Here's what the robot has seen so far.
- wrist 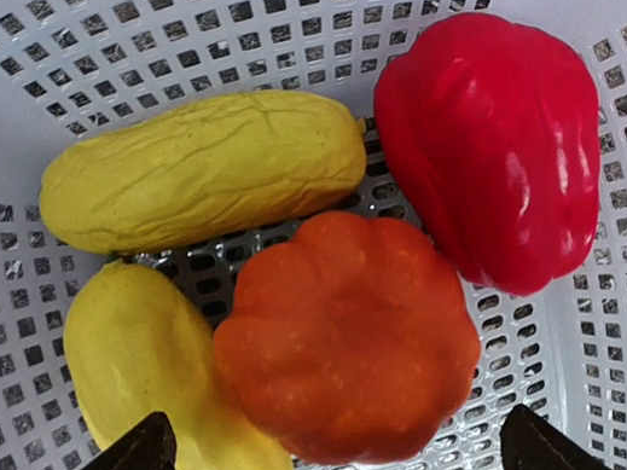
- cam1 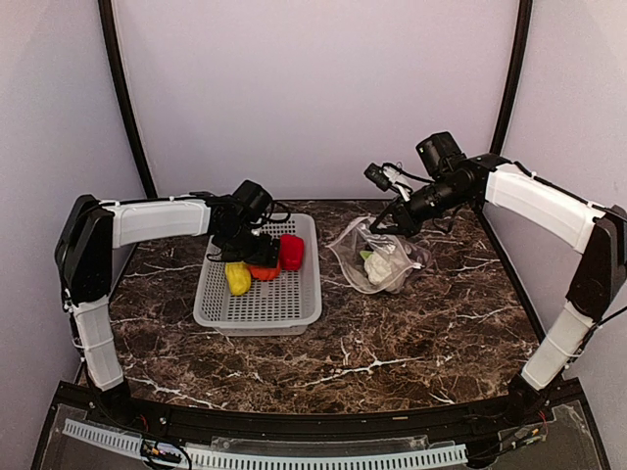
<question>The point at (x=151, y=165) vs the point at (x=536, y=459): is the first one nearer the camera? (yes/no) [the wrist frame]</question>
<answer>no</answer>
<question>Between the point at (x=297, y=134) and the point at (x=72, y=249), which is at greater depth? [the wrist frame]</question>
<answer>The point at (x=72, y=249) is further away.</answer>
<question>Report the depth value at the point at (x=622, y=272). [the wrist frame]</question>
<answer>Roughly 12 centimetres from the viewpoint.</answer>
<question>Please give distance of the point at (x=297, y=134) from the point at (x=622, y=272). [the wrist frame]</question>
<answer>About 13 centimetres.</answer>
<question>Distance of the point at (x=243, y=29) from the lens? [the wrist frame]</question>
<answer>12 centimetres, roughly.</answer>
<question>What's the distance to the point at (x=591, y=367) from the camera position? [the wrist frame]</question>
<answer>The point at (x=591, y=367) sits about 15 centimetres away.</answer>
